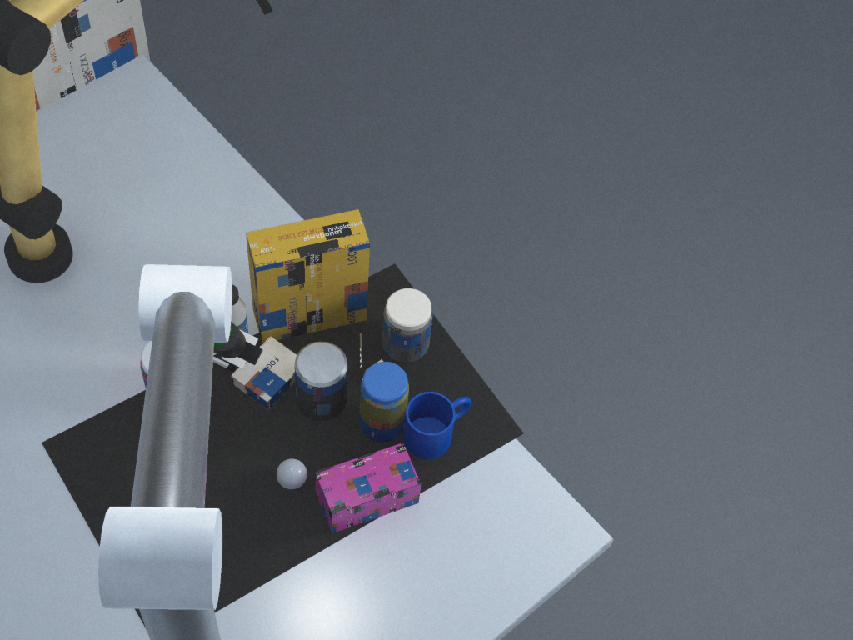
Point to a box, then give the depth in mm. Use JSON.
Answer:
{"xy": [309, 275], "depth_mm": 1874}

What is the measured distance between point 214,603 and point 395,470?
0.694 m

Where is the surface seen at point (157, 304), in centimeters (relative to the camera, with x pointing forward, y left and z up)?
(146.7, 29.9, 1.7)

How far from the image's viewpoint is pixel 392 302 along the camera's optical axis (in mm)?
1920

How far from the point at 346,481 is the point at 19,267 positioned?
2.019ft

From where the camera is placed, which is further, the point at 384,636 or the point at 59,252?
the point at 59,252

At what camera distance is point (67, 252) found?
202.1 centimetres

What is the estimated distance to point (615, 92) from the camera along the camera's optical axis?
3.122 metres

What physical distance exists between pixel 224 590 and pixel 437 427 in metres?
0.385

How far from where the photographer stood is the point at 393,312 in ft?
6.272

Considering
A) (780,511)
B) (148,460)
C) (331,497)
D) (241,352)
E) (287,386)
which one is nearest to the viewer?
(148,460)

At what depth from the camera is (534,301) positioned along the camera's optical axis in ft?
9.179

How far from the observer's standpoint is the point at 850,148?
307.4cm

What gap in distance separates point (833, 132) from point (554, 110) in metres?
0.656

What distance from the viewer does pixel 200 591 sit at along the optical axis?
112.0cm

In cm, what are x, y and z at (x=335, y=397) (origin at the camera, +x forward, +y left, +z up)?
(187.9, 12.9, -11.0)

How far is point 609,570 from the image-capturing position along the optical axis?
2.490 meters

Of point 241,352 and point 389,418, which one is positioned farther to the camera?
point 389,418
